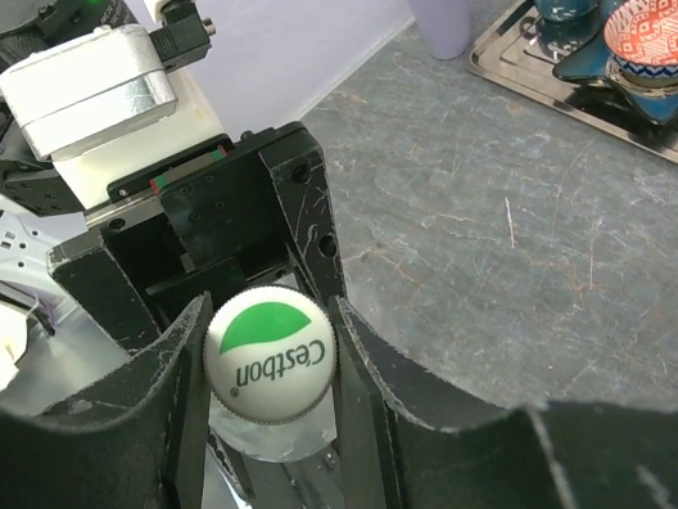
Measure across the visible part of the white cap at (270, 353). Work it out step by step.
True size ≈ 3.3 cm
Endpoints: (270, 285), (270, 423)
Size in pixels = 423 − 285 = 138 px
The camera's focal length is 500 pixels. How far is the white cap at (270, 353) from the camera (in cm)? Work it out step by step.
Depth = focal length × true size / size in pixels = 500 × 3.3 / 138 = 12.0 cm
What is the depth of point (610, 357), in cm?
47.5
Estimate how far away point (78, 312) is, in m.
0.835
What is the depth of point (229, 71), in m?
0.787
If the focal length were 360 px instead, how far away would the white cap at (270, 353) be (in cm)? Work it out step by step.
Depth = focal length × true size / size in pixels = 360 × 3.3 / 138 = 8.6 cm
